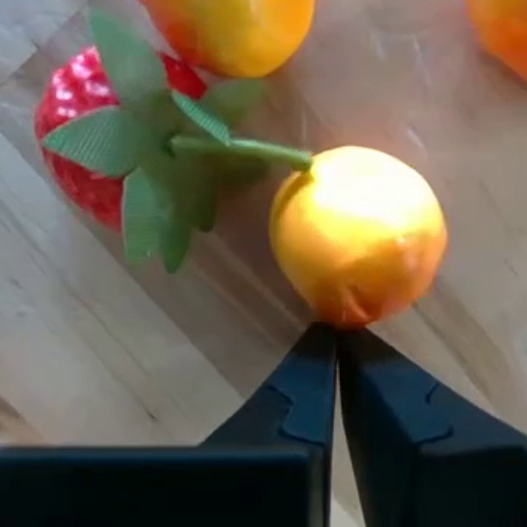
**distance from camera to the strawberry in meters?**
It's 0.074 meters away.

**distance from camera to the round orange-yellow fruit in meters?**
It's 0.085 meters away.

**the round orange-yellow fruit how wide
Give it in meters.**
Around 0.031 meters, I'd say.

